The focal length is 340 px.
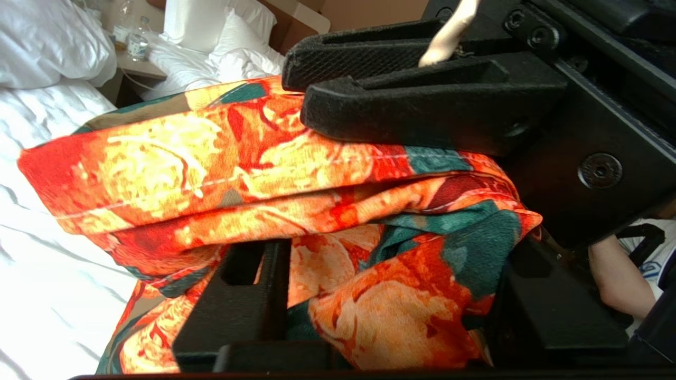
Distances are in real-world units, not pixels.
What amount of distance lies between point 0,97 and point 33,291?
0.528 m

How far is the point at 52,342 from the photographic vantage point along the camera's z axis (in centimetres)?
38.5

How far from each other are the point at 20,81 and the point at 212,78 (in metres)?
0.909

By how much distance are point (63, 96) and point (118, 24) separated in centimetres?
97.8

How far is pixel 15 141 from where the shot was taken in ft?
2.037

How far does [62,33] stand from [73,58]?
0.055 metres

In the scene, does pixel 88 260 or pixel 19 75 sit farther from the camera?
pixel 19 75

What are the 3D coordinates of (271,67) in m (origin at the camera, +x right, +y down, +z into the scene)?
(-0.332, -0.640, 1.720)

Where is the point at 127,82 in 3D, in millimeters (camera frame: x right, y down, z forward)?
(-937, -496, 1504)

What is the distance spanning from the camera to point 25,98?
0.737 meters

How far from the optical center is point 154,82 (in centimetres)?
154.8

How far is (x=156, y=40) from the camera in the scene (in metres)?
1.662

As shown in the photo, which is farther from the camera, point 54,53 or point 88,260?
point 54,53

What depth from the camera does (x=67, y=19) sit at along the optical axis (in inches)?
32.33

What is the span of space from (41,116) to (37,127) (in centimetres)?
5.1

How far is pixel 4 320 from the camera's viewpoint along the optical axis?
0.381 meters

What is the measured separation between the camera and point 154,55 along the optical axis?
1.579m

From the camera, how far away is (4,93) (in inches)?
28.05

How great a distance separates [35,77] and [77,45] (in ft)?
0.434

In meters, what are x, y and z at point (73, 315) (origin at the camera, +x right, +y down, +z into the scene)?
(-0.329, 0.153, 0.420)
